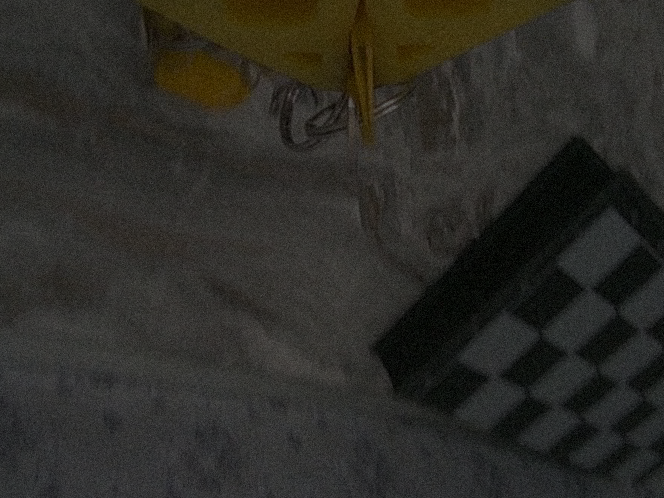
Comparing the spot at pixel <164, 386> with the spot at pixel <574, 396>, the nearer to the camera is the spot at pixel <164, 386>.
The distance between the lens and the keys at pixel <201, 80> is 9.1 inches.
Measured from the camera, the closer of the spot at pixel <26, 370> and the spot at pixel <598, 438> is the spot at pixel <26, 370>.
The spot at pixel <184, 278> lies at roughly 12.0 inches from the camera.
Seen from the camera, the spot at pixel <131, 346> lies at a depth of 12.6 inches.
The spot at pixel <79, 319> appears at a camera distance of 11.9 inches.
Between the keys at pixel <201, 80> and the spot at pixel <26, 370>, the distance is 7.3 inches.
